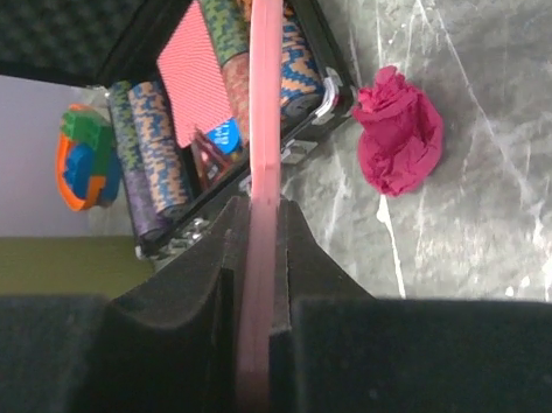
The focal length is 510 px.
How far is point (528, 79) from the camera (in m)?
0.27
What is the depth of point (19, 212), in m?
0.68
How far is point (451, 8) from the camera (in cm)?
30.2
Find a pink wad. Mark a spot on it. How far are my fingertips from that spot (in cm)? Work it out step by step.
Where the fingertips would meet: pixel (266, 209), depth ~ 14.9 cm
Pink wad: pixel (398, 118), depth ~ 29.2 cm
Forward = object depth - fingertip depth = 29.2 - 14.9 = 14.3 cm
Right of the fingertips ~ 7.1 cm
Down from the fingertips ~ -3.4 cm
Total distance = sqrt(forward**2 + right**2 + down**2) = sqrt(14.3**2 + 7.1**2 + (-3.4)**2) = 16.3 cm
